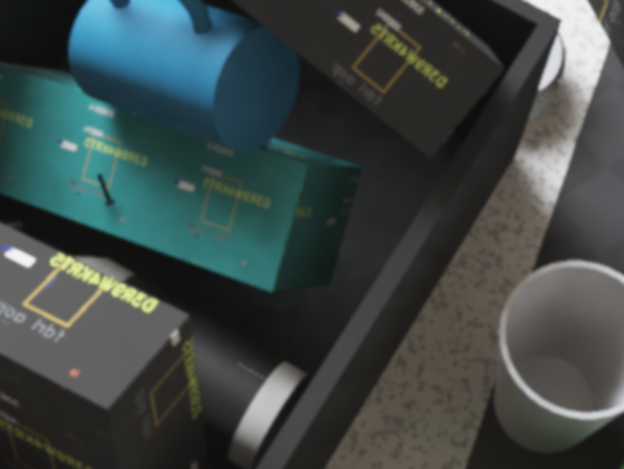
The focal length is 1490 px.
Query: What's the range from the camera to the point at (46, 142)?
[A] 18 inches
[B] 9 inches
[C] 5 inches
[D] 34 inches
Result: D
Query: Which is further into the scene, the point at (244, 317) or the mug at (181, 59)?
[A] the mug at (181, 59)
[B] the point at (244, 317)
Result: B
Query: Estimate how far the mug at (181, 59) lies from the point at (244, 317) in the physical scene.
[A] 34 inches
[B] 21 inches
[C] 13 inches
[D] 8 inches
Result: D
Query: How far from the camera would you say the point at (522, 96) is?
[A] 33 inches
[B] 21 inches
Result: A
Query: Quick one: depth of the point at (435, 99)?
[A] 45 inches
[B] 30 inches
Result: B
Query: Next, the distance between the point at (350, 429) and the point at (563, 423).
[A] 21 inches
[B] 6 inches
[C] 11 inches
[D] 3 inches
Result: B
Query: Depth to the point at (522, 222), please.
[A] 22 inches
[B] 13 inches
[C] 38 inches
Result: C
